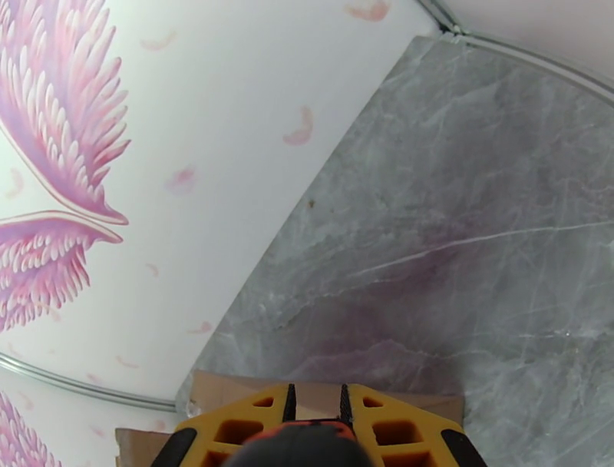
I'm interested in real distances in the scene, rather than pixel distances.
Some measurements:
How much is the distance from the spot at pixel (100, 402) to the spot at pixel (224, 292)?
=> 598 mm
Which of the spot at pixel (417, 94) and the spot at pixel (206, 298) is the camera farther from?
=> The spot at pixel (206, 298)
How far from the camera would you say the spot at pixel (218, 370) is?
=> 638 mm
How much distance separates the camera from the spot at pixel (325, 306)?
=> 437 mm
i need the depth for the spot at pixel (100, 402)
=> 690 mm
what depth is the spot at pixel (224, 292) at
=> 647 mm
